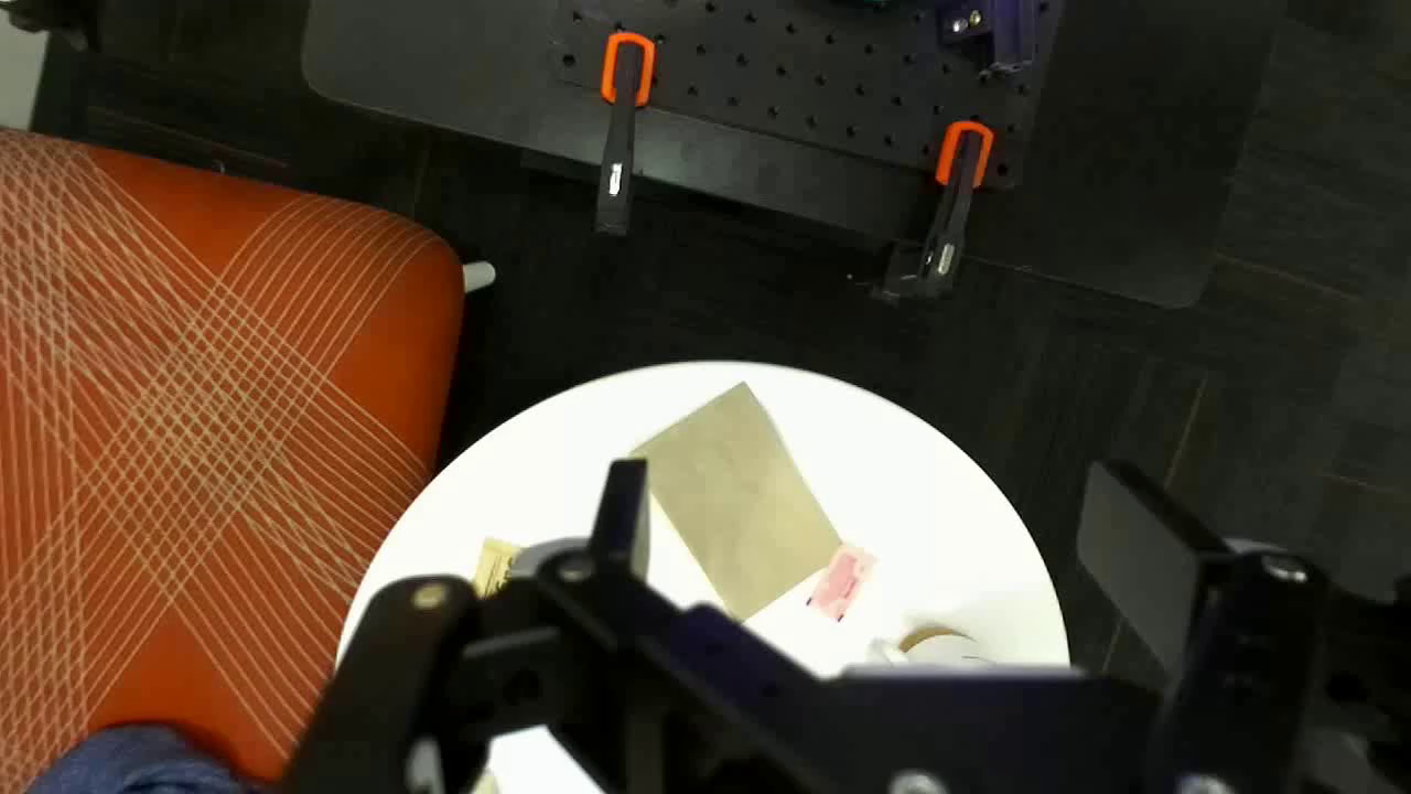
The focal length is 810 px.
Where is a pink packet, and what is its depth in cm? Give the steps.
Location: (850, 569)
Edges: (822, 611), (861, 550)
Size in pixels = √((861 − 822)² + (611 − 550)²) = 72 px
True size ≈ 5.9 cm
Distance from the camera = focal length × true size / size in pixels = 810 × 5.9 / 72 = 66.4 cm
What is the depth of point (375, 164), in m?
1.284
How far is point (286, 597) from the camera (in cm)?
87.2
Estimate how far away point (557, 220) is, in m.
1.321
